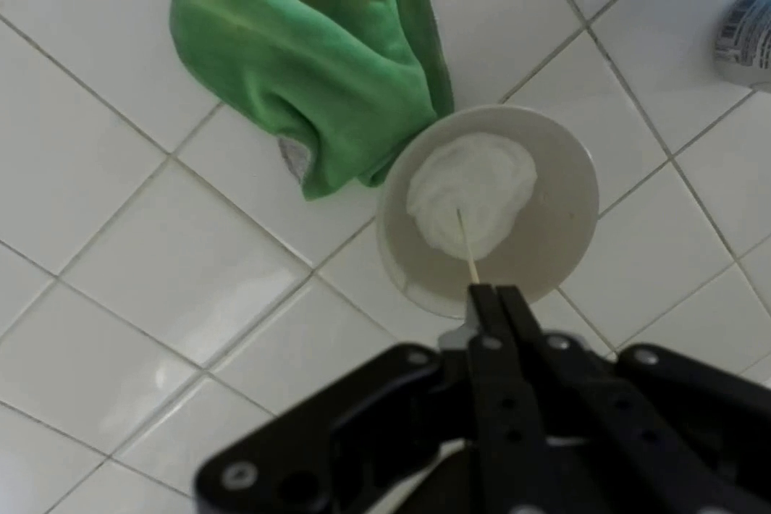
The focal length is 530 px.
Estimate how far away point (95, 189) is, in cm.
31.1
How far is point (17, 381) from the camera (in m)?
0.366
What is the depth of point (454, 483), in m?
0.086
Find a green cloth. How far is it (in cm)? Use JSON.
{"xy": [326, 67], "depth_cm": 26.5}
